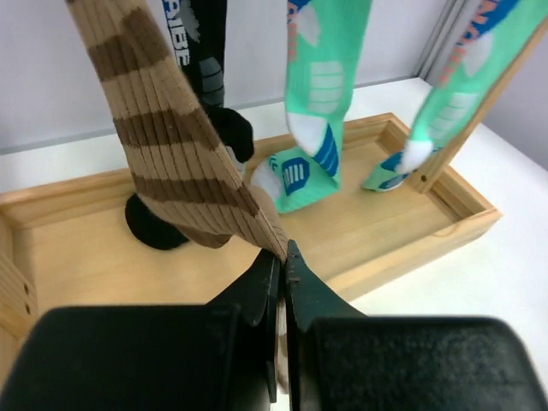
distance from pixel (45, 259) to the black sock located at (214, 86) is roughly 0.26 meters
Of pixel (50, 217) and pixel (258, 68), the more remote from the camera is pixel (258, 68).
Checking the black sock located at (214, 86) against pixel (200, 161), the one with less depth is pixel (200, 161).
